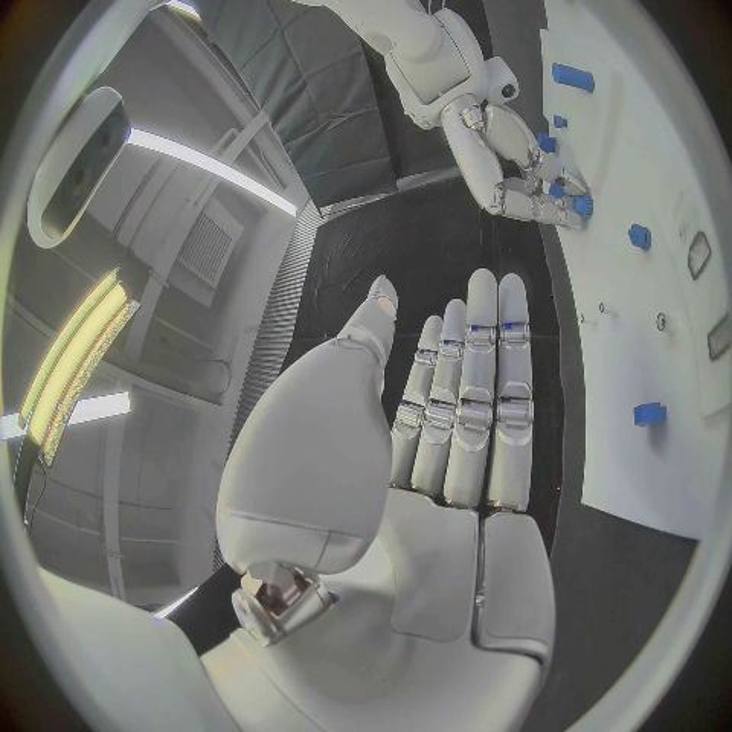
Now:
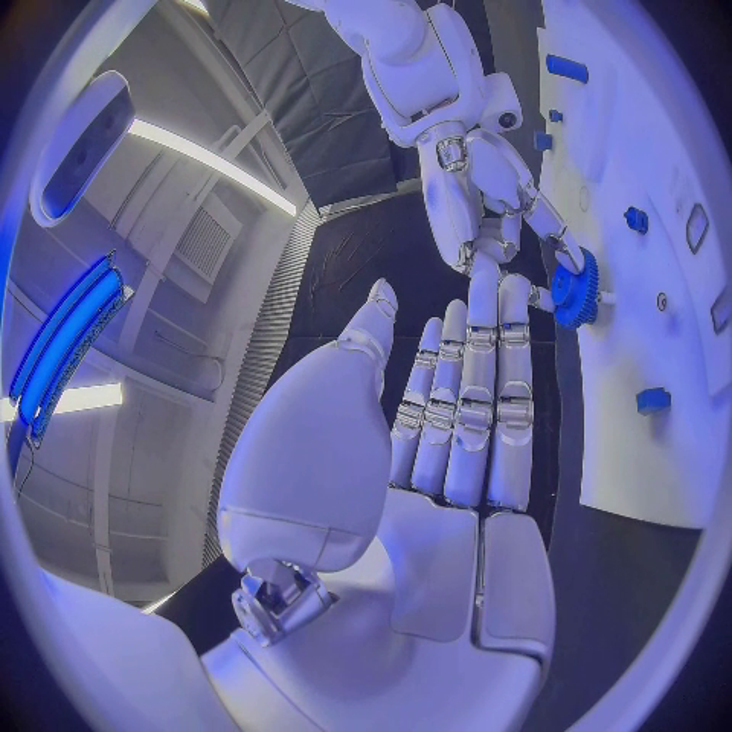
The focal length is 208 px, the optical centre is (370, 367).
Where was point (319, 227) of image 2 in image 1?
[320, 227]
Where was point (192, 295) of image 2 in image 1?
[196, 299]
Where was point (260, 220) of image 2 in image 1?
[261, 222]
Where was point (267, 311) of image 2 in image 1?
[271, 313]
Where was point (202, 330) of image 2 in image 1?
[206, 334]
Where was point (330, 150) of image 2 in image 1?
[329, 149]
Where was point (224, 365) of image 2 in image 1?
[231, 368]
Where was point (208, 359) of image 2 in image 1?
[214, 362]
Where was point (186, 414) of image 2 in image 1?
[194, 418]
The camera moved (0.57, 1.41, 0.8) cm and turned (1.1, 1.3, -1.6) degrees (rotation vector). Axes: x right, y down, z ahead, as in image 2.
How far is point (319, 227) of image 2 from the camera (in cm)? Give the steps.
In image 1: (320, 227)
Lens distortion: too large to triangulate
Depth by eye ~ 141.1 cm
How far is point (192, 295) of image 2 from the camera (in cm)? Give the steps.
In image 1: (196, 299)
Lens distortion: too large to triangulate
Depth by eye ~ 151.0 cm
